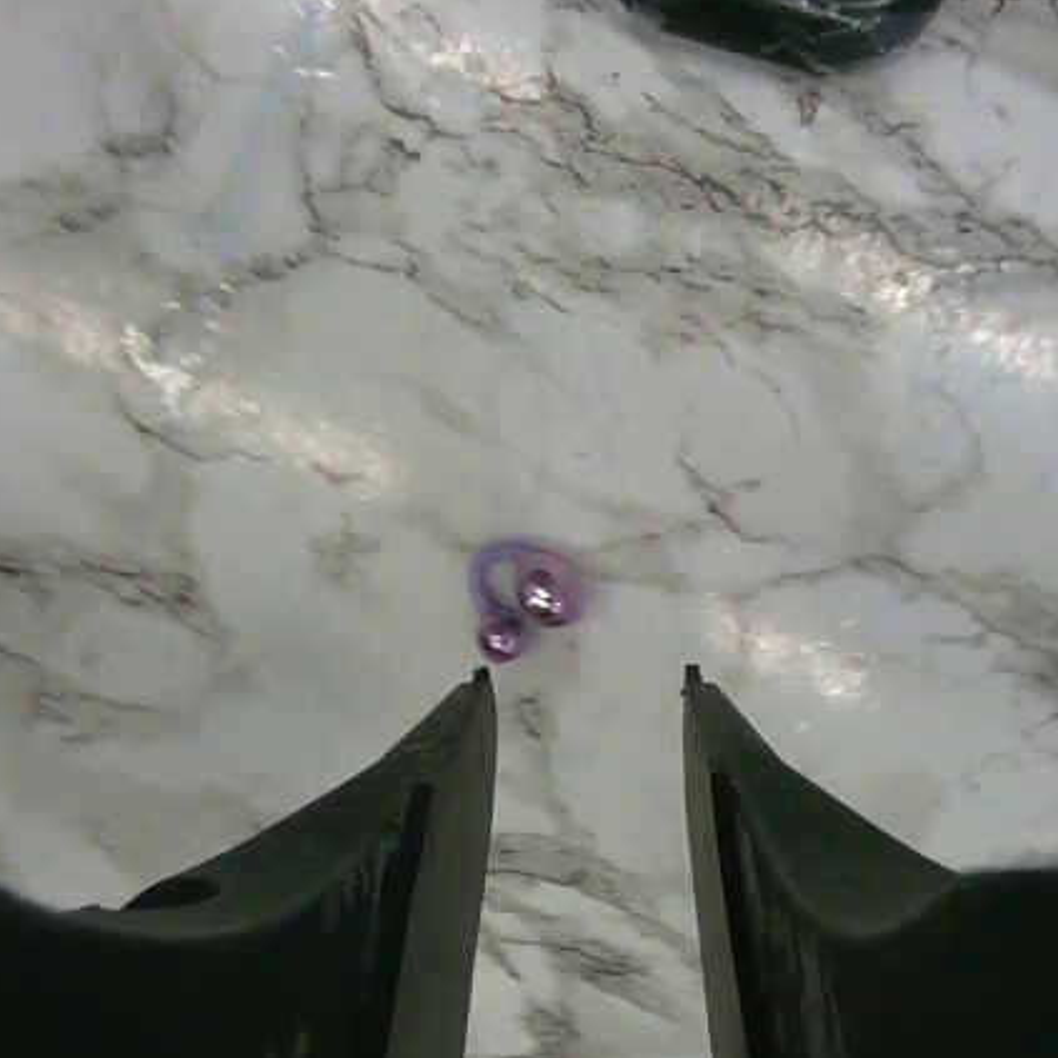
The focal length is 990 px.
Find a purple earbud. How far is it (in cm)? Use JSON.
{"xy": [551, 596], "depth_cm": 23.4}
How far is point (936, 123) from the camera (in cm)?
20.2
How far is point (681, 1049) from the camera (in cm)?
28.0
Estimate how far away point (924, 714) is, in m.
0.246
